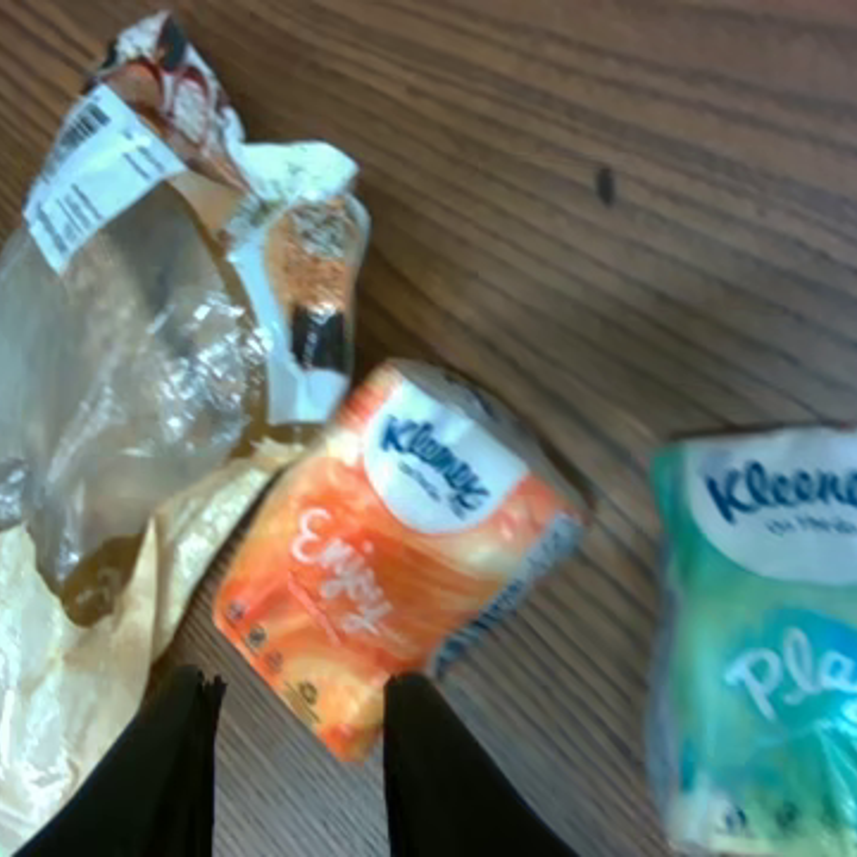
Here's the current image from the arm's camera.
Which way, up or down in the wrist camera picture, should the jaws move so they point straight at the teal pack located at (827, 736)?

Go down.

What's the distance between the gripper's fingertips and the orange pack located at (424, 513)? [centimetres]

6.7 centimetres from the fingertips.

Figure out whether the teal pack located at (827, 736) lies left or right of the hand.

The answer is right.

